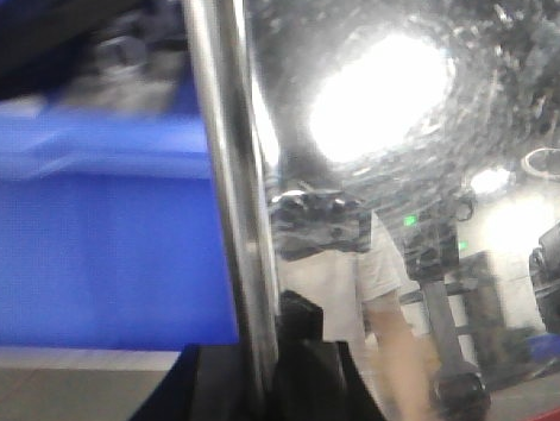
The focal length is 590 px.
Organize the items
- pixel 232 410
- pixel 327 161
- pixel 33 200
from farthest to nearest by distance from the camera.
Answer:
pixel 33 200 → pixel 327 161 → pixel 232 410

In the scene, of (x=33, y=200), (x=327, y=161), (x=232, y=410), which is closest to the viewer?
(x=232, y=410)

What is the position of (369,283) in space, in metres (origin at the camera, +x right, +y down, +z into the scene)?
(0.022, 0.018, 0.145)

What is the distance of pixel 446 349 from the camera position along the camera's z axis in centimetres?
16.7

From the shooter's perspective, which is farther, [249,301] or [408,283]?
[408,283]

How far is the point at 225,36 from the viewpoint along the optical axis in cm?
11.5

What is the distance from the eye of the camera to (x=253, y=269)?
0.115 m

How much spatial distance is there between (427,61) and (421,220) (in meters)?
0.039

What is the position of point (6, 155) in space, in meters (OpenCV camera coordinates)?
(-0.102, -0.021, 0.217)

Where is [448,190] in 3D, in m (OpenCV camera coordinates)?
(0.042, -0.005, 0.151)

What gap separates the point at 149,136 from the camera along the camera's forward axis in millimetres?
222

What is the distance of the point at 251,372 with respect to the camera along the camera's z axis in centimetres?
9.9

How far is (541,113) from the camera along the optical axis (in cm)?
15.2

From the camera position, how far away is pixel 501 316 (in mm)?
170

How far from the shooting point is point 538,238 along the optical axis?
165mm

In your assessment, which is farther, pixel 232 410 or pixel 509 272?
pixel 509 272

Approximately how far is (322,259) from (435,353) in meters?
0.057

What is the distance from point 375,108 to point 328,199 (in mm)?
23

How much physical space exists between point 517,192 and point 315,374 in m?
0.088

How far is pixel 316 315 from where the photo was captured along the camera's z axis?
12.2 cm

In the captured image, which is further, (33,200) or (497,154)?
(33,200)
